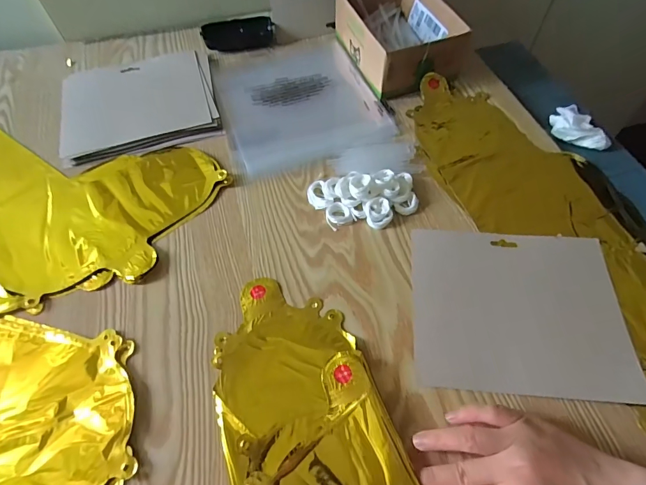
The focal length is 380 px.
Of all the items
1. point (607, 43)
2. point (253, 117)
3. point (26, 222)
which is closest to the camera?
point (26, 222)

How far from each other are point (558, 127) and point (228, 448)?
537 mm

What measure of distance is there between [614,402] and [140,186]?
0.534m

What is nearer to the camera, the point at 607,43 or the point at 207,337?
the point at 207,337

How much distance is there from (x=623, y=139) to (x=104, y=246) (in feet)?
9.106

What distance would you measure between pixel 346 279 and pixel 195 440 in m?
0.196

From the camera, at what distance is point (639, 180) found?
483mm

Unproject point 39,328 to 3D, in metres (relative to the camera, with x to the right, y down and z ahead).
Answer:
(-0.278, 0.085, 0.375)

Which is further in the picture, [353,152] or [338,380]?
[353,152]

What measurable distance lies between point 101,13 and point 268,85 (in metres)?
0.351

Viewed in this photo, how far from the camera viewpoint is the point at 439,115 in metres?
0.516

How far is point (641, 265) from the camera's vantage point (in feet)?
1.270

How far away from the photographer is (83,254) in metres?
0.418

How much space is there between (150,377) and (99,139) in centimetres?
34.1

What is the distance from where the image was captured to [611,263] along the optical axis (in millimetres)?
389

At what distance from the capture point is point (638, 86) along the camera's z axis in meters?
1.228

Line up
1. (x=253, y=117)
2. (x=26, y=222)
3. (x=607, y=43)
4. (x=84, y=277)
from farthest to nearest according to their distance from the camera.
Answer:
(x=607, y=43) > (x=253, y=117) > (x=26, y=222) > (x=84, y=277)

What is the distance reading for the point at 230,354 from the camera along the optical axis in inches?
13.84

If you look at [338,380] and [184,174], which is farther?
[184,174]

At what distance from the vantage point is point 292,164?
483 millimetres

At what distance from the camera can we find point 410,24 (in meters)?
0.611

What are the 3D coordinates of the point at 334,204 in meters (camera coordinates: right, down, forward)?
(0.013, -0.043, 0.436)

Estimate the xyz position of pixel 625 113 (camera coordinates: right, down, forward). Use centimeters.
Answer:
(103.3, -44.0, 130.8)
